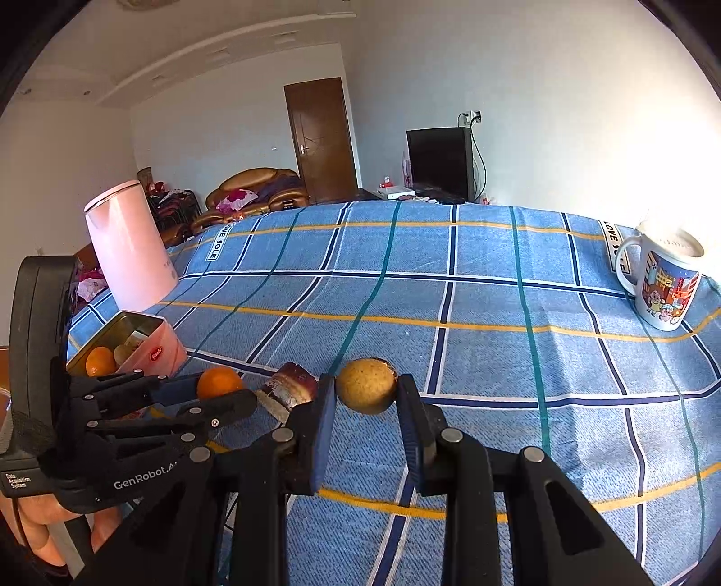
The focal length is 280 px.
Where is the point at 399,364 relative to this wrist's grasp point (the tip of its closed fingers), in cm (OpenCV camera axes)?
(2.6, 0.5, 8.0)

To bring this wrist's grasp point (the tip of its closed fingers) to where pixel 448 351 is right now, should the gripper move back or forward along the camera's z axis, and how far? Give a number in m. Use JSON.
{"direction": "forward", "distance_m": 0.082}

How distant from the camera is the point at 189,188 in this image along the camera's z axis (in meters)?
3.341

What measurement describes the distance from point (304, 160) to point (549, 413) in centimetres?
447.6

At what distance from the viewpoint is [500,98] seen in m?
0.988

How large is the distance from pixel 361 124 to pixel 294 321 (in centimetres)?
400.8

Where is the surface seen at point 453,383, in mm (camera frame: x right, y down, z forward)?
(63, 52, 184)

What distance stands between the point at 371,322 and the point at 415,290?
0.067 m

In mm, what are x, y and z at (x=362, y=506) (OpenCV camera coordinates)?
(0, 105, 122)

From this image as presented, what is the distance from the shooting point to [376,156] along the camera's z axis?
3.126 metres

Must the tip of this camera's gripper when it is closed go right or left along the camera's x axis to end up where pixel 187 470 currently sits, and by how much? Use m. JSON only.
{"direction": "left", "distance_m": 0.050}

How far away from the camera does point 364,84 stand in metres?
2.607

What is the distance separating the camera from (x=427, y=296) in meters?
0.275

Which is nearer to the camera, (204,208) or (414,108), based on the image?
(414,108)

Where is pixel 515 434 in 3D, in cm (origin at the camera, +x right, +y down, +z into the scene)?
(9.2, 7.6, 13.9)

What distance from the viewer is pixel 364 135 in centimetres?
333.0

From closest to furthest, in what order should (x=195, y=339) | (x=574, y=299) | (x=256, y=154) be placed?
1. (x=574, y=299)
2. (x=195, y=339)
3. (x=256, y=154)

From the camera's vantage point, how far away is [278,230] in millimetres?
403

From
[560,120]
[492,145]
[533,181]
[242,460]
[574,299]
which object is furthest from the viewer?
[492,145]

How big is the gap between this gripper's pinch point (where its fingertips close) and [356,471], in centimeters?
5.8

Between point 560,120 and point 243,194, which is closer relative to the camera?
point 560,120

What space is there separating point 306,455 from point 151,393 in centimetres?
14.3

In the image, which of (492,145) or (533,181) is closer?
(533,181)

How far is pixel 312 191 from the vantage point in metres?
4.067

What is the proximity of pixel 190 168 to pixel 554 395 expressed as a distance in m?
4.670

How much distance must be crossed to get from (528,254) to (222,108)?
4539 millimetres

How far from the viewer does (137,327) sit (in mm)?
281
